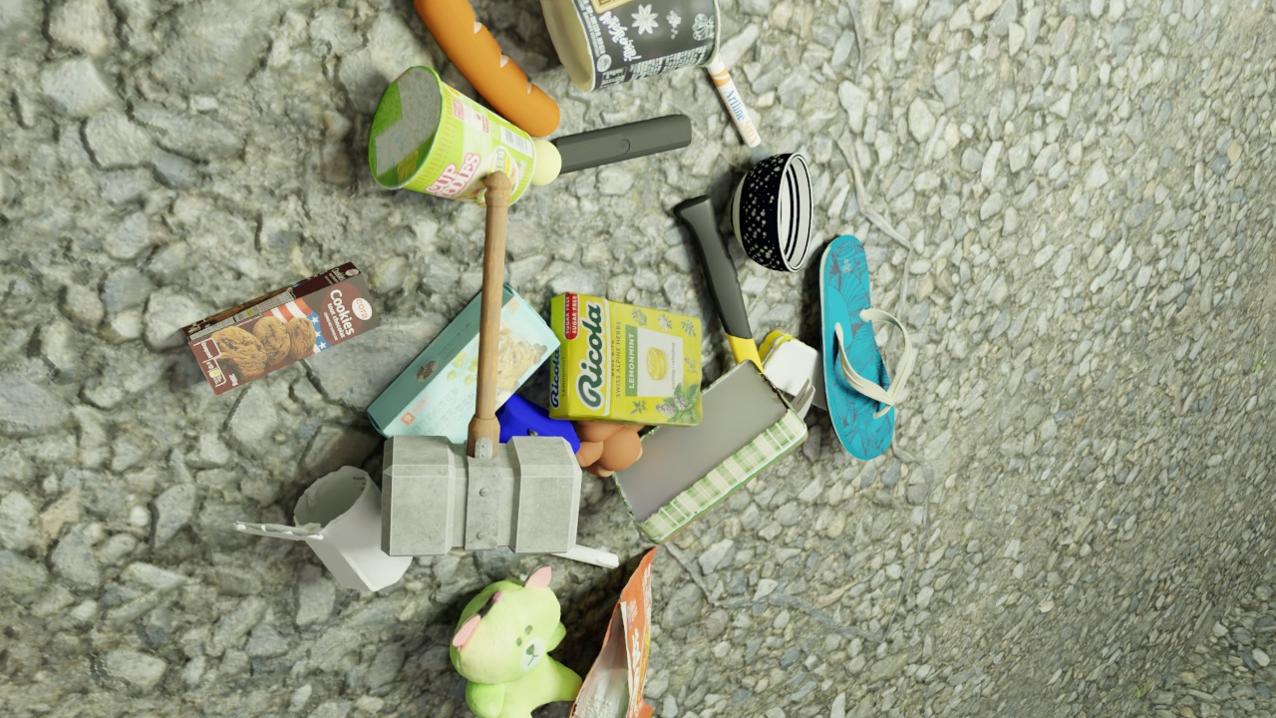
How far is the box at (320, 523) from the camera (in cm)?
80.5
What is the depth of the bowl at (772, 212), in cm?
94.7
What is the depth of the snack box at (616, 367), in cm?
92.4
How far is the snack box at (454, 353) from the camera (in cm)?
84.6
